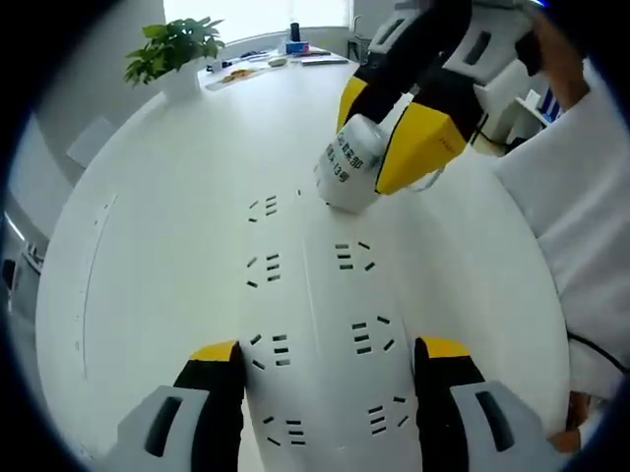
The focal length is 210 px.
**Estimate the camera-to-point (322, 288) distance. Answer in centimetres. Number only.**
10.4

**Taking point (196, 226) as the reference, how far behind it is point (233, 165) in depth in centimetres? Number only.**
3.9

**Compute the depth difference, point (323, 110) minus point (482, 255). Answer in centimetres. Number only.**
12.2

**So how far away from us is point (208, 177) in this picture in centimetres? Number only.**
19.6

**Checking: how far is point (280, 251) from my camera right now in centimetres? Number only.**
11.6

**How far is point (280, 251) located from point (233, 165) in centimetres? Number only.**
14.5

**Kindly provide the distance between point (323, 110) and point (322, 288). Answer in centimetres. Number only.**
27.2

